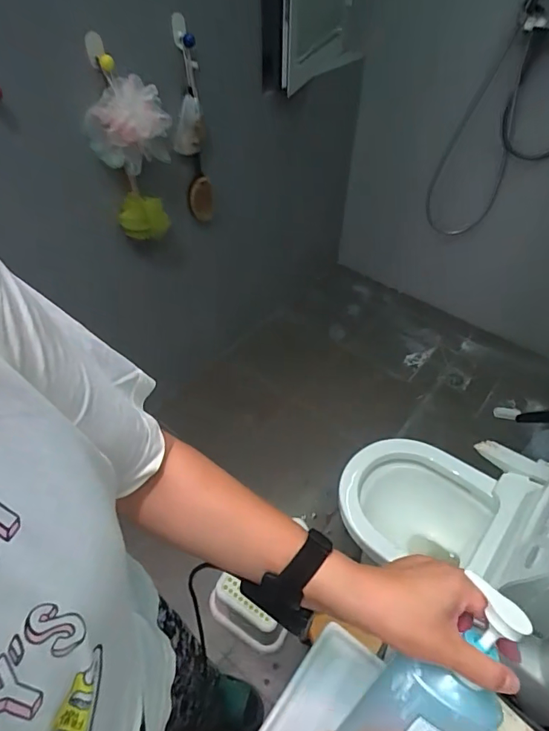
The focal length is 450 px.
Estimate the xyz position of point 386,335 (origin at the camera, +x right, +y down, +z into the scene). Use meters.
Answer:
(0.519, -0.138, 2.101)

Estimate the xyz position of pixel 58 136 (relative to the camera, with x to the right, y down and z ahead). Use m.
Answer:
(-0.504, -0.535, 1.062)

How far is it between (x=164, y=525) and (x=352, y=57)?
1806mm

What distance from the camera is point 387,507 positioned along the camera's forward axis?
119.5cm

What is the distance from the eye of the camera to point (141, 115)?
105.3cm

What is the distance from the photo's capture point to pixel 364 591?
0.35 meters

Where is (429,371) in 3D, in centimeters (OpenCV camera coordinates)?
(68.4, 2.5, 200.5)

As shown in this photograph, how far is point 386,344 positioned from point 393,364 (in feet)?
0.35

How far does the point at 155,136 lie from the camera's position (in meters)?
1.07

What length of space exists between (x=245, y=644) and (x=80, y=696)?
116.5 cm

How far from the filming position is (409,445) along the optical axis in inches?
48.66

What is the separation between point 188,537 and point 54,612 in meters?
0.16

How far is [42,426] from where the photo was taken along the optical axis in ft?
0.80

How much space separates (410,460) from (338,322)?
100.7 centimetres

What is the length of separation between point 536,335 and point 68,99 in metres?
1.92

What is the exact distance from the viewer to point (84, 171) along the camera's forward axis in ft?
3.79

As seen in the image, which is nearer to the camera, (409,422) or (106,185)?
(106,185)

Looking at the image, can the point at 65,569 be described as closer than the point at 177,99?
Yes

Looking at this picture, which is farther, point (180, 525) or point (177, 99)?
point (177, 99)

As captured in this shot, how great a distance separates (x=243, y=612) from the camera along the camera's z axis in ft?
3.94

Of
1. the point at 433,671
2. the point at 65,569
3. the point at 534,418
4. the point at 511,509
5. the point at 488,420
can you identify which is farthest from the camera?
the point at 488,420

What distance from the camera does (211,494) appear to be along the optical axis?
0.38 m

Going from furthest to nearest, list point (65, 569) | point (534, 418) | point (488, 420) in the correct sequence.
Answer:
1. point (488, 420)
2. point (534, 418)
3. point (65, 569)
